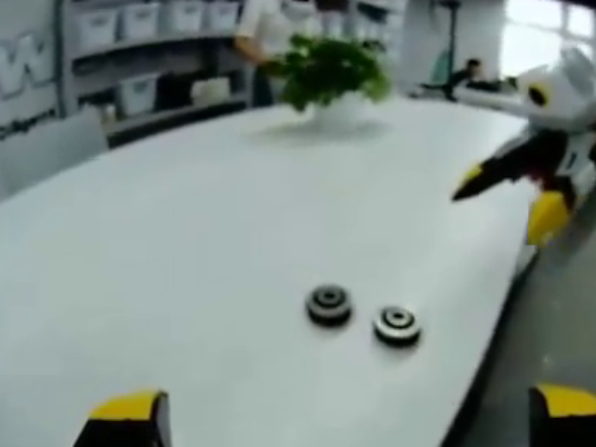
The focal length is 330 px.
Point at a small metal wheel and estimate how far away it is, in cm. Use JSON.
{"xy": [328, 302], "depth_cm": 29.2}
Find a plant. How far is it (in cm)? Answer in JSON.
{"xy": [322, 70], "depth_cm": 80.1}
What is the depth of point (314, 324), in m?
0.29
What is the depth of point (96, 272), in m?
0.35
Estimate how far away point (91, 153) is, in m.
0.96
